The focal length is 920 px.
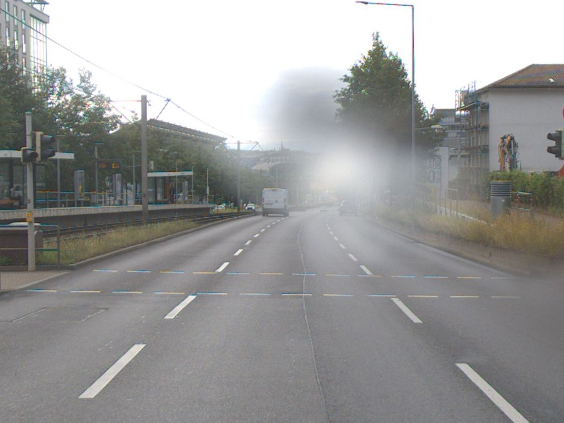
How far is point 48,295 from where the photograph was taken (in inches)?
581

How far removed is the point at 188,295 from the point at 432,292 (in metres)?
4.13

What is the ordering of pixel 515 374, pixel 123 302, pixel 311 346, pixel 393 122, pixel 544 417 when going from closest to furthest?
pixel 544 417 → pixel 515 374 → pixel 311 346 → pixel 123 302 → pixel 393 122

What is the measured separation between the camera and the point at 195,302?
13.7m

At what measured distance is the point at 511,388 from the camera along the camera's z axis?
298 inches

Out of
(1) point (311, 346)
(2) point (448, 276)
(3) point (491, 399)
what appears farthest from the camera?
(2) point (448, 276)

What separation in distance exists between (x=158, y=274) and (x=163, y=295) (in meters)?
4.14

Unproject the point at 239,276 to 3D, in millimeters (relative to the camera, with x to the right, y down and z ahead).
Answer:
(-841, 1228, 18393)

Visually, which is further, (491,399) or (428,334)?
(428,334)

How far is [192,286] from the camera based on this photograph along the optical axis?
16358mm

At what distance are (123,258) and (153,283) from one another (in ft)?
20.2

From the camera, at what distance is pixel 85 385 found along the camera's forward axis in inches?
302

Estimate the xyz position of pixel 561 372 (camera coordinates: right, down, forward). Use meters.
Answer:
(2.56, 1.40, 8.35)

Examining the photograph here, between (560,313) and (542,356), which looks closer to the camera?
(542,356)

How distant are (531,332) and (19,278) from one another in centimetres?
1021

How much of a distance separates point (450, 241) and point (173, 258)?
39.1 feet

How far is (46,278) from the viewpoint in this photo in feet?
57.1

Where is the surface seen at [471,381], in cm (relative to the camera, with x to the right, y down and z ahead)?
(163, 140, 788)

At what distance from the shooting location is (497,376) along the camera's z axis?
322 inches

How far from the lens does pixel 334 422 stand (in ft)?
21.3

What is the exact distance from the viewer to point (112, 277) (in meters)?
17.9

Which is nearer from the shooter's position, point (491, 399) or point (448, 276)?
point (491, 399)

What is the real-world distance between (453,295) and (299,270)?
558 centimetres
